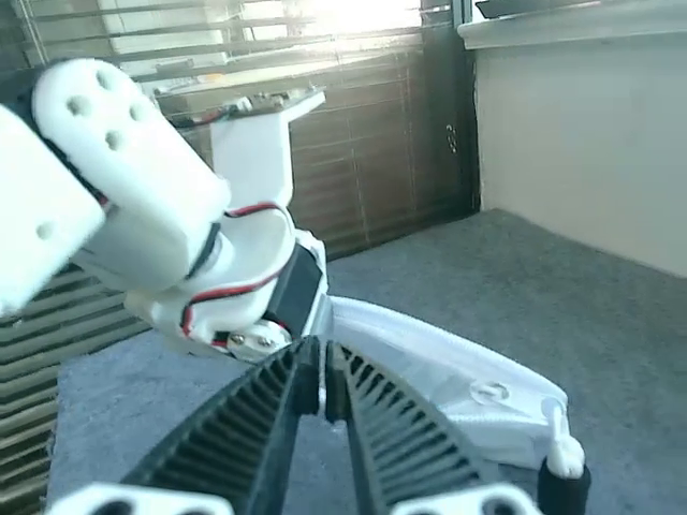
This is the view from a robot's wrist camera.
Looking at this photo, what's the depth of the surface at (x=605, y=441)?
33.9 cm

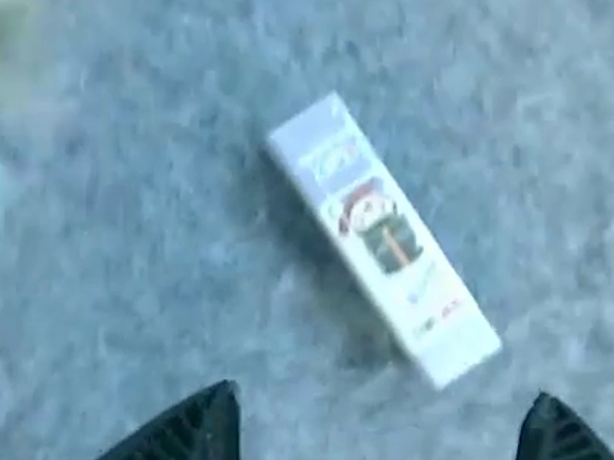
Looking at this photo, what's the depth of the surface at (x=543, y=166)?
15.0 cm

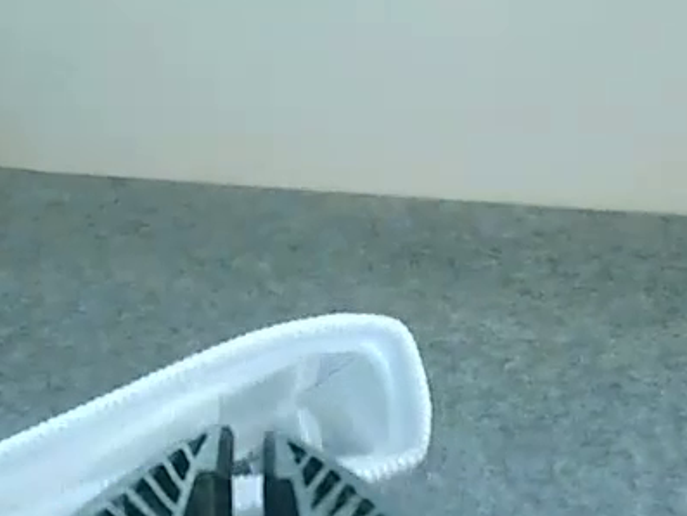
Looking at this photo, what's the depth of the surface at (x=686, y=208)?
53.5 cm

